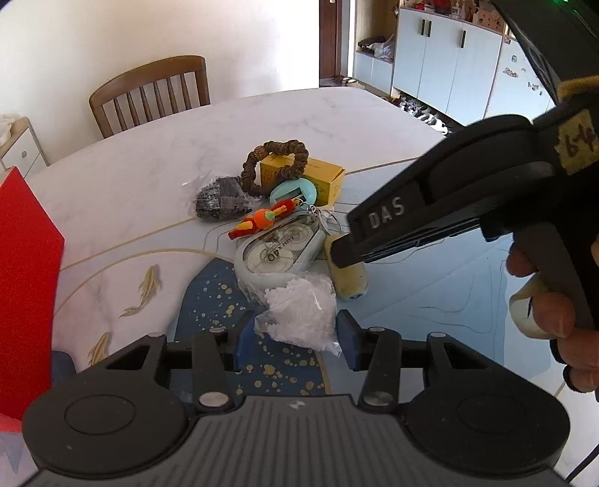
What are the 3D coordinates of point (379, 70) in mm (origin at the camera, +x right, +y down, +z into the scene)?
(791, -1694, 2193)

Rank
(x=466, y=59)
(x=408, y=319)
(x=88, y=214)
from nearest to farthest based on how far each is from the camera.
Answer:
(x=408, y=319)
(x=88, y=214)
(x=466, y=59)

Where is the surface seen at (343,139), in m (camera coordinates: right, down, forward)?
(0.059, -0.139, 0.333)

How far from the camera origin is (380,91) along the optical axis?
2332mm

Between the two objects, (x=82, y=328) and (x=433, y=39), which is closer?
(x=82, y=328)

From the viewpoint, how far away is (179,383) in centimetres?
14.9

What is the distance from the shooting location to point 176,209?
25.6 centimetres

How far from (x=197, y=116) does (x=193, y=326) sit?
359 millimetres

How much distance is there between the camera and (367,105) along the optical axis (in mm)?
416

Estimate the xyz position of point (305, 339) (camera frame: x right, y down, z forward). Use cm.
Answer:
(0.5, 4.6, 13.7)

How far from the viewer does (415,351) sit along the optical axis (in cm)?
9.0

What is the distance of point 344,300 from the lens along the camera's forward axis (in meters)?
0.188

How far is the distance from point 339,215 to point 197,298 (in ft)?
0.451

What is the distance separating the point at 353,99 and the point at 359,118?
0.089 metres

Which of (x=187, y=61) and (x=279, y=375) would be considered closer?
(x=279, y=375)

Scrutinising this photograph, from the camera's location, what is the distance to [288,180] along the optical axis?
0.738 feet

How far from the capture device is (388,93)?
225.0 cm

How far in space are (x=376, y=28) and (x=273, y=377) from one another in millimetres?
3265

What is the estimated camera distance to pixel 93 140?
34.18 inches

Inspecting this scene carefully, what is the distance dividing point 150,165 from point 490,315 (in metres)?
0.397

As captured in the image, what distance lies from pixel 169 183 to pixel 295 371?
0.239 metres

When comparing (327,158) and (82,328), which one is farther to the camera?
(327,158)

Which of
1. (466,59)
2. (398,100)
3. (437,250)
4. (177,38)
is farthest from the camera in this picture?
(398,100)
